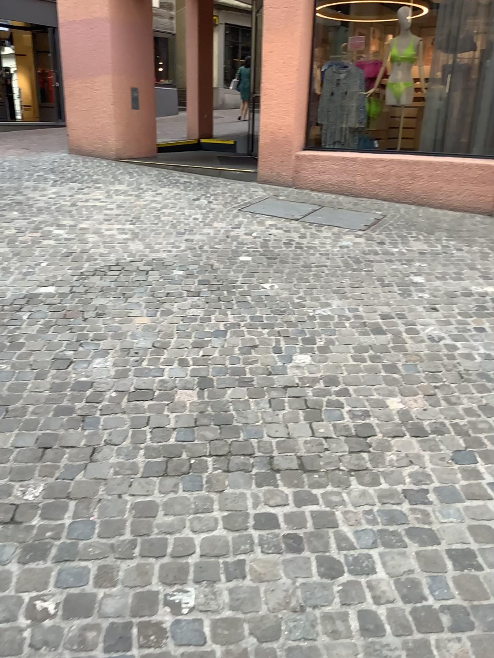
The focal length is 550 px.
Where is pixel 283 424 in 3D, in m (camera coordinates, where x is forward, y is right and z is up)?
(2.45, 0.17, -0.46)

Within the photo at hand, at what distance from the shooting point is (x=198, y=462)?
221 centimetres

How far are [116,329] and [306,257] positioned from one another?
1.78m

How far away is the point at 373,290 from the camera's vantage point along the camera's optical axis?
377 centimetres

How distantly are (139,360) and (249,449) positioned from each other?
929mm

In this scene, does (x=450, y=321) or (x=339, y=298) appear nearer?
(x=450, y=321)

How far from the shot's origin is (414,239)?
4.92 m

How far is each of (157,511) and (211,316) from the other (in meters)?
1.60

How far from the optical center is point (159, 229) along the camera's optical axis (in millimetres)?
4992

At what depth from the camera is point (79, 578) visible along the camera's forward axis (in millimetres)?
1713

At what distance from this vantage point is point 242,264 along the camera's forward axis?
13.7ft

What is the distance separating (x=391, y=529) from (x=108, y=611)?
96 centimetres

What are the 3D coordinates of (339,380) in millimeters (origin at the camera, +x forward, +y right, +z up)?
(2764, 473, -297)

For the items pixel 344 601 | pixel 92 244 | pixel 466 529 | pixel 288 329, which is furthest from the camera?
pixel 92 244

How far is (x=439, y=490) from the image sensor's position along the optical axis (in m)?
2.07

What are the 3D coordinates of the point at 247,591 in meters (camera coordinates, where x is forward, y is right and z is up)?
(1.68, 0.00, -0.83)

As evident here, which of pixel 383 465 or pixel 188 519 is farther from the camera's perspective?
pixel 383 465

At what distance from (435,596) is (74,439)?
4.94 feet

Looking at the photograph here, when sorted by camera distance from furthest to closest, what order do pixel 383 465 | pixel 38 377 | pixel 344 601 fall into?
pixel 38 377, pixel 383 465, pixel 344 601

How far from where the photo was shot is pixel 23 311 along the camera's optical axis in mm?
3467

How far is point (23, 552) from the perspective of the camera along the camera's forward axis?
5.87 ft

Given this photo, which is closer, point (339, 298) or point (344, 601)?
point (344, 601)

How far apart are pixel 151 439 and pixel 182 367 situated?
59 cm
